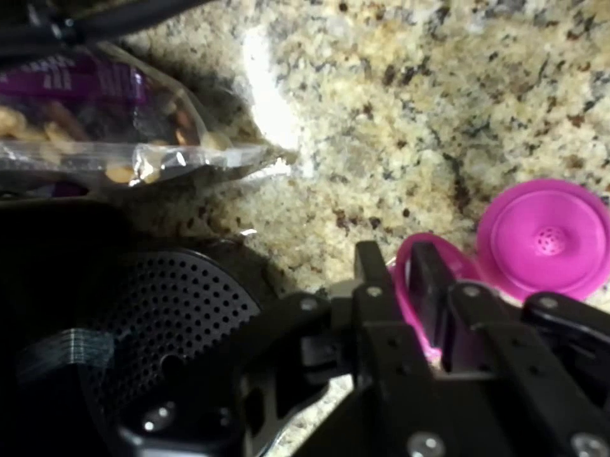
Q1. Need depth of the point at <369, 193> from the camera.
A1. 218mm

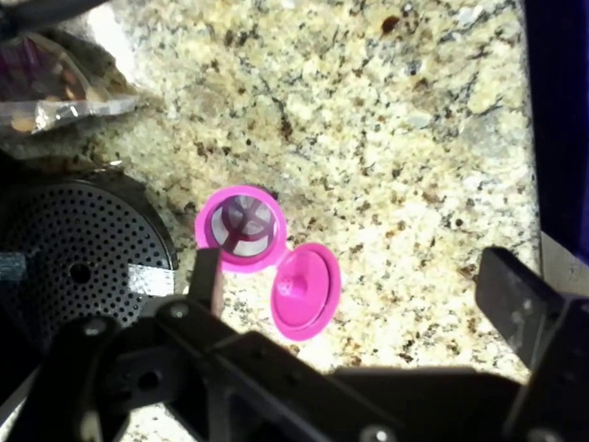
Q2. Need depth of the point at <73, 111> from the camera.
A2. 248mm

